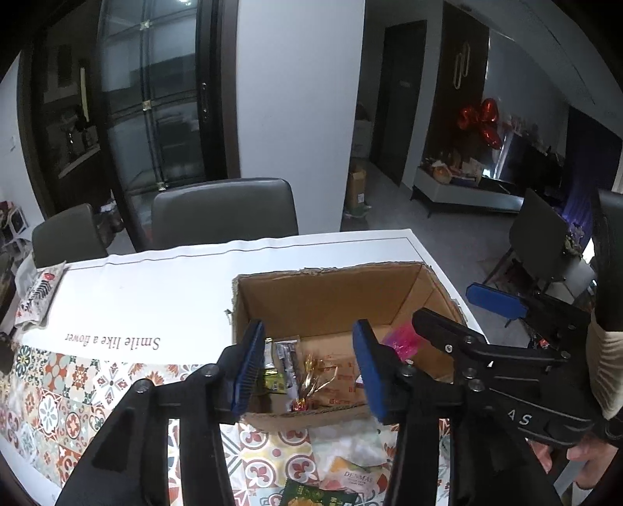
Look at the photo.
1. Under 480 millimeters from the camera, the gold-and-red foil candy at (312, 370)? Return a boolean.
true
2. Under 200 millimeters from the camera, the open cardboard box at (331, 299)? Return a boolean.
false
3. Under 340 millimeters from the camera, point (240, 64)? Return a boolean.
false
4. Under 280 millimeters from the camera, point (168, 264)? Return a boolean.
false
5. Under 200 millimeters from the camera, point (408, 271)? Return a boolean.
false
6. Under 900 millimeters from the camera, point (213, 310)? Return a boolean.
true
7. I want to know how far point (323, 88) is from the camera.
925 millimeters
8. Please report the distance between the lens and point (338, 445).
243 millimeters
